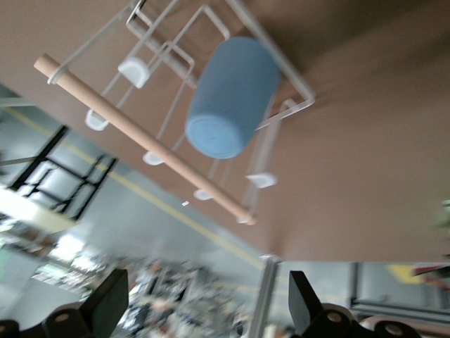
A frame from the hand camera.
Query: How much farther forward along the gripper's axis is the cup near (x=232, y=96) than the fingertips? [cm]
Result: 8.7
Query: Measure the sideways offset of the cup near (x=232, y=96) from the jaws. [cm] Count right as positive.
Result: 1.5
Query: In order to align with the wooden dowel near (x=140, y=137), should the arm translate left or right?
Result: left
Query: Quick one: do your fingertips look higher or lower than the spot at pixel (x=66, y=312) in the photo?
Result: higher
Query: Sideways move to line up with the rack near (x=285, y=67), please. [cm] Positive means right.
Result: 8.2
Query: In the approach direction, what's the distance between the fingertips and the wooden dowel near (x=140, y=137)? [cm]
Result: 9.2
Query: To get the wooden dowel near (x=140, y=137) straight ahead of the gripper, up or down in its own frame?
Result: up
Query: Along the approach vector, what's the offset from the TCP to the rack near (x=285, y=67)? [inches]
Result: 7.2
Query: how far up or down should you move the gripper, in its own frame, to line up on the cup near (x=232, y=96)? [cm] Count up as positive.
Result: 12.1
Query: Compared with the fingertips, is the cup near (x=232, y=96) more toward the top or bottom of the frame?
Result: top
